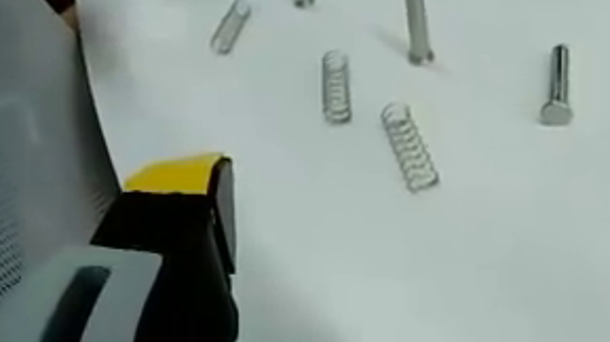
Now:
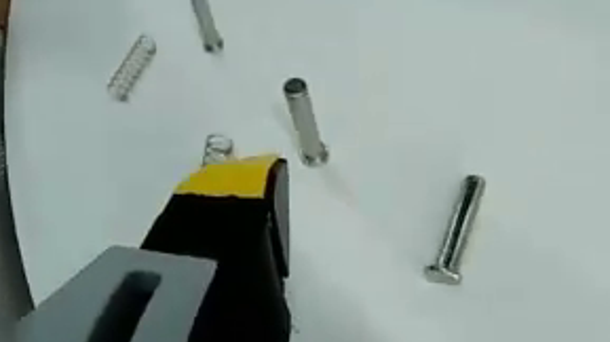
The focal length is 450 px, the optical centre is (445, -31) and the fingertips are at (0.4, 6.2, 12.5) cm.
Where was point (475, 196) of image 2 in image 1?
[564, 58]
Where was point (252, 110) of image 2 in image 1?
[354, 39]
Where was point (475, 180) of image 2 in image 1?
[562, 48]
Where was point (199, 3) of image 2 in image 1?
out of view
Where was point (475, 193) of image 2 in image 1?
[564, 55]
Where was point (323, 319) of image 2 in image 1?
[457, 169]
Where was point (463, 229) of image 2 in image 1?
[561, 79]
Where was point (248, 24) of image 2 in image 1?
out of view
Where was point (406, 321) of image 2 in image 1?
[533, 156]
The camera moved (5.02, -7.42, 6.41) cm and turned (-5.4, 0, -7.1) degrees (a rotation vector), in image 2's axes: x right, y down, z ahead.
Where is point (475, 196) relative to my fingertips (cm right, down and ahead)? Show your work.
In image 1: (564, 58)
Lens distortion: too large to triangulate
Depth ≈ 20.1 cm
Right of the camera ≈ 1.5 cm
Down from the camera ≈ 11.2 cm
Offset = (right, down, depth) − fingertips = (1.5, 11.2, 20.1) − (0.4, 6.2, 12.5) = (1.1, 5.0, 7.6) cm
Between the fingers? no
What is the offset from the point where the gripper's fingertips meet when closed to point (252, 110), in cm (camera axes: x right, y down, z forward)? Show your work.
In image 1: (354, 39)
Lens distortion: too large to triangulate
Depth ≈ 24.3 cm
Right of the camera ≈ -11.6 cm
Down from the camera ≈ 8.5 cm
Offset = (right, down, depth) − fingertips = (-11.6, 8.5, 24.3) − (0.4, 6.2, 12.5) = (-12.0, 2.3, 11.8) cm
Between the fingers? no
